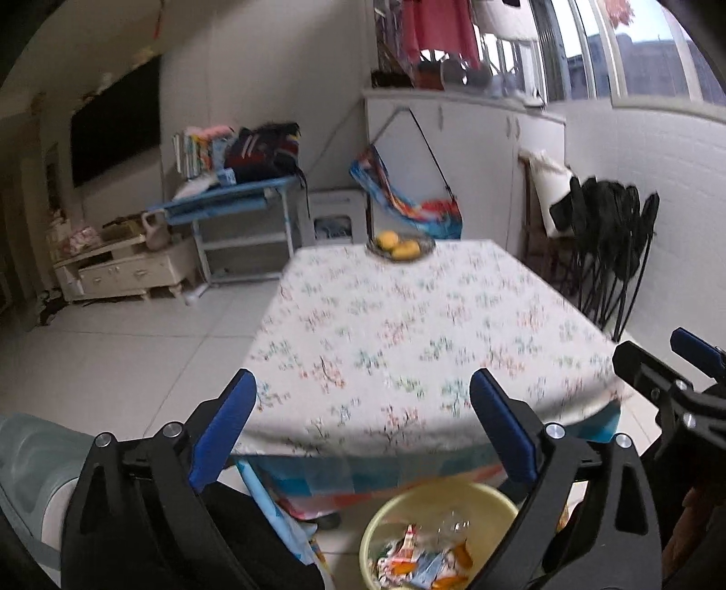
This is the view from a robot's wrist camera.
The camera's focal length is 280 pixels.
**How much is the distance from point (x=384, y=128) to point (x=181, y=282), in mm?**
1488

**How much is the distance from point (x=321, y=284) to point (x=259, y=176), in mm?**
853

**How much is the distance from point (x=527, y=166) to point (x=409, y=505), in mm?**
1613

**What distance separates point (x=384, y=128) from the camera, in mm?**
1185

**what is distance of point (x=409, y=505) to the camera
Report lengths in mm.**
313

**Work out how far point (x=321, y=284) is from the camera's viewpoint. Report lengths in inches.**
19.3

